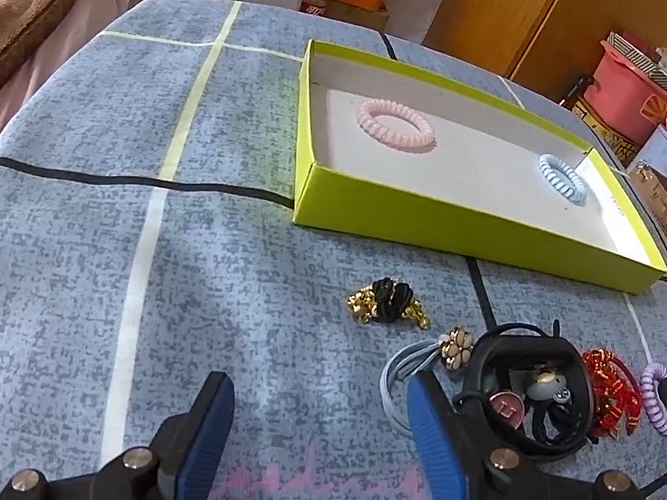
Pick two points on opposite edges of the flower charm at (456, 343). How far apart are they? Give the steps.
True span ≈ 1.8 cm
Opposite edges: (449, 371), (461, 327)
Span in pixels = sqrt((461 - 449)^2 + (371 - 327)^2) = 46 px
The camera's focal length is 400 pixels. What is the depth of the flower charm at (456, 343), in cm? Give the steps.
Distance from the camera = focal length * true span / span in pixels = 400 * 1.8 / 46 = 15.7 cm
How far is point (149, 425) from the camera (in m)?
0.112
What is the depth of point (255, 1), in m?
1.083
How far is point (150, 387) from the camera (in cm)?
11.9
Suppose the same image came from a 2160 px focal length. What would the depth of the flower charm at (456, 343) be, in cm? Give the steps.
Distance from the camera = focal length * true span / span in pixels = 2160 * 1.8 / 46 = 84.5 cm
